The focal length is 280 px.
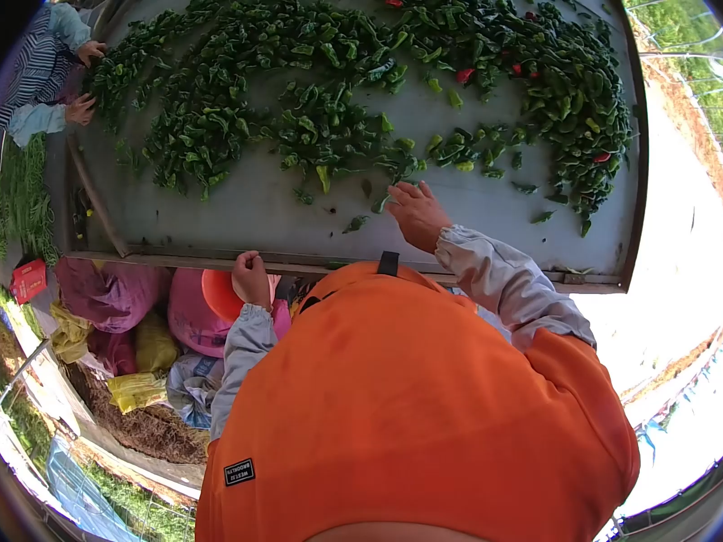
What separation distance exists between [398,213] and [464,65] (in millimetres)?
390

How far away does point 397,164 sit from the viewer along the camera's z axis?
1.733 ft

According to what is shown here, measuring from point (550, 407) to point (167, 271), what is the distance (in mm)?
1671

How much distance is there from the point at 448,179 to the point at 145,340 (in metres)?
1.73

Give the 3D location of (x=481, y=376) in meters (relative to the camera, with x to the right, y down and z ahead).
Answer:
(0.087, 0.078, 0.179)

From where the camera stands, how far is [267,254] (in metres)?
0.62

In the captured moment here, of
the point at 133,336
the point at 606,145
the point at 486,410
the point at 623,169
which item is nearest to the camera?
the point at 486,410

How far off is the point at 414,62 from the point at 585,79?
0.41 metres

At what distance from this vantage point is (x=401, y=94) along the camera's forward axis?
0.49 m

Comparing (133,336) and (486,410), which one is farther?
(133,336)

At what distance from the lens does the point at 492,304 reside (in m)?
0.37

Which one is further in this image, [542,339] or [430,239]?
[430,239]

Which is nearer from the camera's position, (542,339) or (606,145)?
(542,339)

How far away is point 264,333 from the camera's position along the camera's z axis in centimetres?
46.5

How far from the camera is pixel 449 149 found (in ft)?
1.68

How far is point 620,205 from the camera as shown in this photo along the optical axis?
56.2cm

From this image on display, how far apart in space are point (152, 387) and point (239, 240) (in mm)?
1287

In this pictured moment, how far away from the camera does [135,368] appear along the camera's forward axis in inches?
42.81

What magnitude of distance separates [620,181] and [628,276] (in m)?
0.33

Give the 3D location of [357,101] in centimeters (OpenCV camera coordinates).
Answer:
(-1.1, -34.9, 49.6)

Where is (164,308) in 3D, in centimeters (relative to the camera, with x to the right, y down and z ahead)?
(-116.3, 22.0, 132.2)

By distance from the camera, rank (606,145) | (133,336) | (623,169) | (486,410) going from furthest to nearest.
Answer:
(133,336)
(623,169)
(606,145)
(486,410)

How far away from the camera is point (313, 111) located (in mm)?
483
